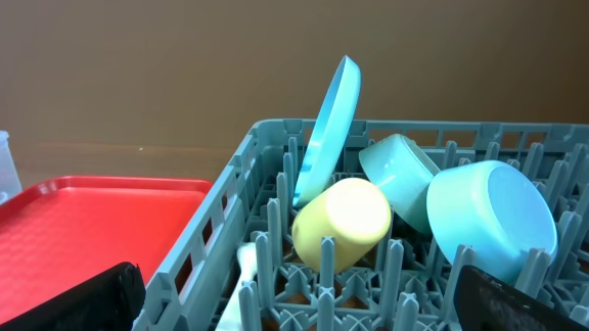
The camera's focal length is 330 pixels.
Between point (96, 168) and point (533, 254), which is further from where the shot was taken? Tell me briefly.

Point (96, 168) lies farther out.

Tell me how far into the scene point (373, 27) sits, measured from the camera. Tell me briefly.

That's 53.2 centimetres.

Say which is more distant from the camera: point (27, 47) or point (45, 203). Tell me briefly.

I'd go with point (27, 47).

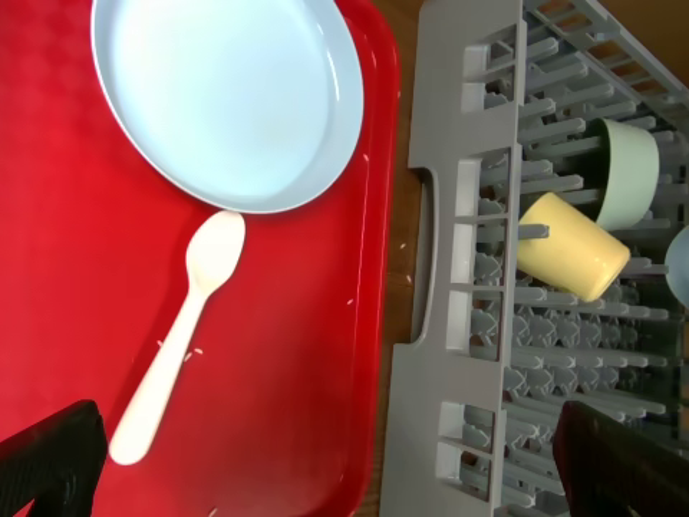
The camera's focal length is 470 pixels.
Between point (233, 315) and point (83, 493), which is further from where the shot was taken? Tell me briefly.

Point (233, 315) lies farther out.

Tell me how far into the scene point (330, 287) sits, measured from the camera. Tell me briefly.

That's 35.5 centimetres.

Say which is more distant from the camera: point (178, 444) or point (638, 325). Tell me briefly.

I'd go with point (638, 325).

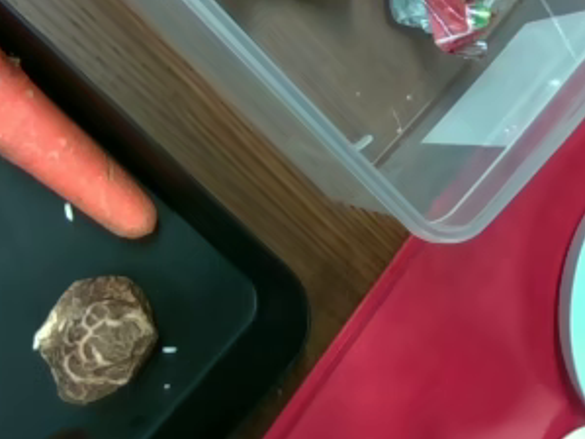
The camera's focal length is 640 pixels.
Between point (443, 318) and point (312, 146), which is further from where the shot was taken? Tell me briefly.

Point (443, 318) lies farther out.

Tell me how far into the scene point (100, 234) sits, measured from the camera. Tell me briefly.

That's 26.0 centimetres.

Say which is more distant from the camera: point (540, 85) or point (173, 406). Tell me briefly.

I'd go with point (173, 406).

